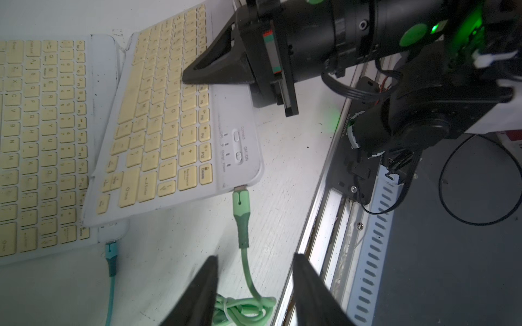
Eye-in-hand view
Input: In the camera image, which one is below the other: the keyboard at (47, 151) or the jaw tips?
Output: the jaw tips
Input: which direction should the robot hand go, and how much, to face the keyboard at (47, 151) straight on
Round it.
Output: left by 23 centimetres, up by 1 centimetre
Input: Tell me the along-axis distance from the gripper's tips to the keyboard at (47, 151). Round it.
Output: ~12 centimetres
